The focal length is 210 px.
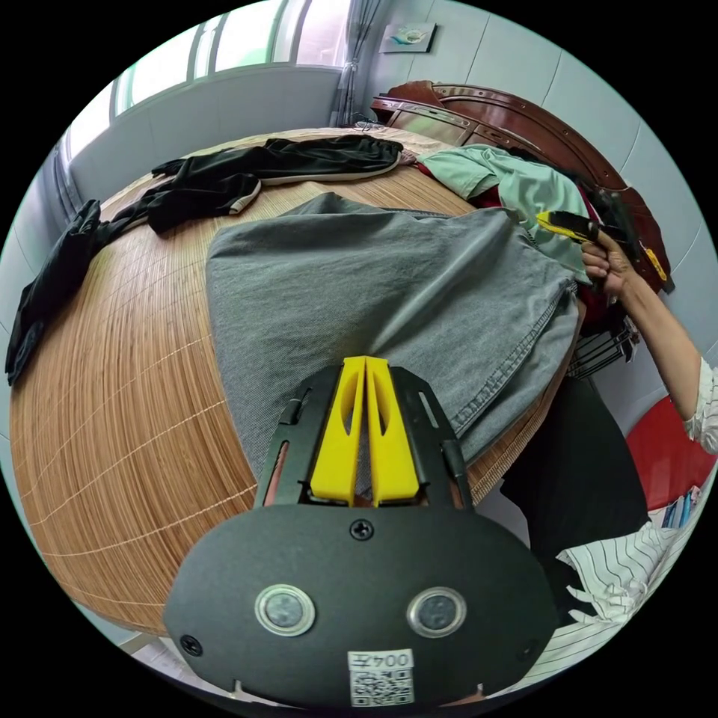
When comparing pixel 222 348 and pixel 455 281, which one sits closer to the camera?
pixel 222 348

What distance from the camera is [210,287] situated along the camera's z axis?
18.8cm

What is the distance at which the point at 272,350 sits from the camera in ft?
0.574

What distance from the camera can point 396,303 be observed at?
0.212 meters

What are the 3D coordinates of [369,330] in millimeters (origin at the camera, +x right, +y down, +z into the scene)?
(8, -34, 203)

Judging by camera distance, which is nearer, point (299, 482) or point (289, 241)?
point (299, 482)

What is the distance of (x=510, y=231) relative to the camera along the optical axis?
0.979 feet

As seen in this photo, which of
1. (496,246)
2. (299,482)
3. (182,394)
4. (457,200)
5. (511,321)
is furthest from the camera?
(457,200)

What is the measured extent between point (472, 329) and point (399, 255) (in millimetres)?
125

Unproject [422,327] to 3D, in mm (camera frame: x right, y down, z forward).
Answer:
(63, -39, 208)

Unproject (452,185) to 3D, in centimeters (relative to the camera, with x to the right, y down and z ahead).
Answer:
(30.4, -59.3, 50.0)

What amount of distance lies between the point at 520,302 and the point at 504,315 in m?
0.058

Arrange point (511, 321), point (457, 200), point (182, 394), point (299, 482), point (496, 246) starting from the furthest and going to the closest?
point (457, 200) > point (496, 246) > point (511, 321) > point (182, 394) > point (299, 482)

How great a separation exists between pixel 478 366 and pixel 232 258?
0.299 metres

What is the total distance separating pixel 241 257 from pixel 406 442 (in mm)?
261

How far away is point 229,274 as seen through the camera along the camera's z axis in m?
0.196

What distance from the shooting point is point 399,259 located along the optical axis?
23.4 cm

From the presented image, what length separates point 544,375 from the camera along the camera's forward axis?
19.4cm

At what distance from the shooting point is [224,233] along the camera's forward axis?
20.9cm

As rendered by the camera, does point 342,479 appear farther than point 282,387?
No

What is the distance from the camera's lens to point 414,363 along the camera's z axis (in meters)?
0.193

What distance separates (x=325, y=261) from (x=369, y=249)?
0.066 metres

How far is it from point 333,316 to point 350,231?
0.502 ft
